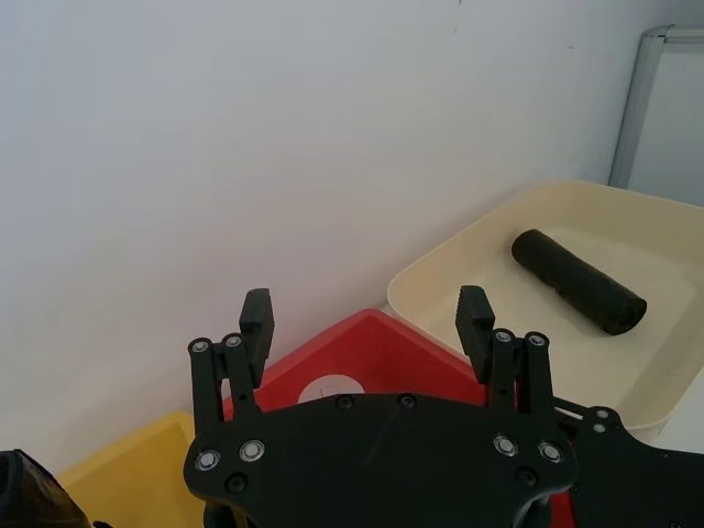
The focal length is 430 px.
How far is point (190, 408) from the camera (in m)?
0.418
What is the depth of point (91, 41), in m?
0.250
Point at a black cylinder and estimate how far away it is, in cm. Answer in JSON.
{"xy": [612, 307], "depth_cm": 42.4}
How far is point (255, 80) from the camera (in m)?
0.318
